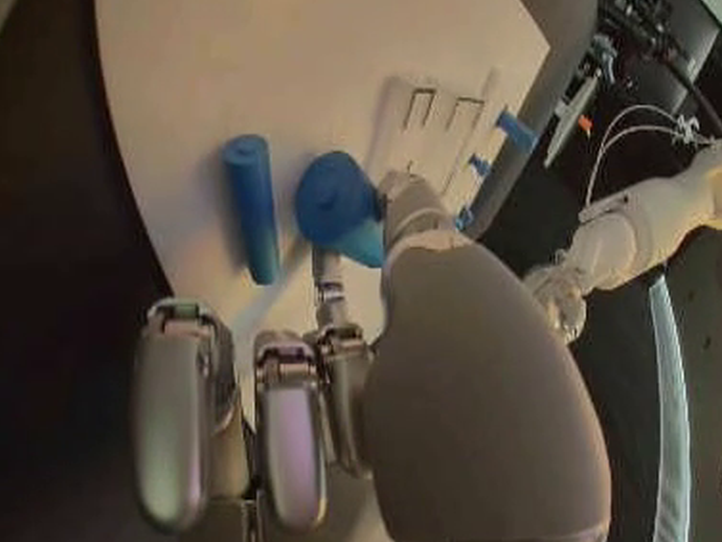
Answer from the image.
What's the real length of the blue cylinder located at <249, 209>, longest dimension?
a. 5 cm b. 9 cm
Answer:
a.
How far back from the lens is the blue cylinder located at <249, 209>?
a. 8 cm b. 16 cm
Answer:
a.
